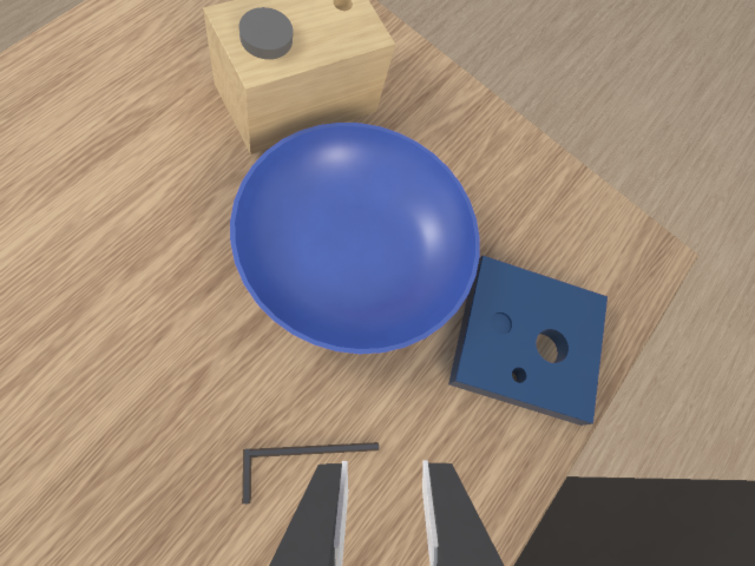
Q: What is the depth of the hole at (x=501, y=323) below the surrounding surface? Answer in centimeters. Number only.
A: 0.3
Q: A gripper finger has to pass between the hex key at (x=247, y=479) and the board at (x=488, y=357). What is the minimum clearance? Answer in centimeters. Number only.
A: 6.3
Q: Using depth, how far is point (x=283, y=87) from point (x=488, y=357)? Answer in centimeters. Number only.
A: 22.4
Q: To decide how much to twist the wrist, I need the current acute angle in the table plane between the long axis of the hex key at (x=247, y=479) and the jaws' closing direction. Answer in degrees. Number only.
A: 3
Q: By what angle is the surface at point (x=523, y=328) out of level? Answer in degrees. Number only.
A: 0
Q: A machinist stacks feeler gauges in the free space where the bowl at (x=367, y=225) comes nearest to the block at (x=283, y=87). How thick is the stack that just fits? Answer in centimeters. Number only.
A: 1.7
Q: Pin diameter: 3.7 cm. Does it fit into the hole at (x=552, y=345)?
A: Nope.
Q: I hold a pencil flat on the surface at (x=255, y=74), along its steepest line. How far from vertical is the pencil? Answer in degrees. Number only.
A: 90
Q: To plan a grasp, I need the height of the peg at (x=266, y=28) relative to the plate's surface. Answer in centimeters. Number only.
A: 0.9
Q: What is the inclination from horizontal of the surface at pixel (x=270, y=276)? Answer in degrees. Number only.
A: 38
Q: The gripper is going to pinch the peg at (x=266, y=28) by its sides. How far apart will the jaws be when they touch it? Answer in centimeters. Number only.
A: 3.3
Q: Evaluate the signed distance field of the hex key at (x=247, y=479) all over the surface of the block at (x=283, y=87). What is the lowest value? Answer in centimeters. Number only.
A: 20.9
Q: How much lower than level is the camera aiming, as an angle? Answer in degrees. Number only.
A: 68
